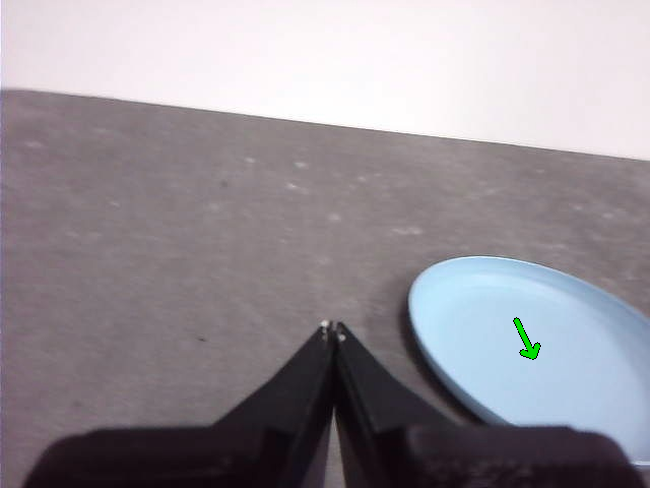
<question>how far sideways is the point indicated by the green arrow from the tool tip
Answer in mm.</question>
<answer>Right 146 mm.</answer>
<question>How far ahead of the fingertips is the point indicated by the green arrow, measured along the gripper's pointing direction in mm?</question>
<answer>About 173 mm.</answer>
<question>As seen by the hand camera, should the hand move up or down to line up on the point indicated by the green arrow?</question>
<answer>Down.</answer>
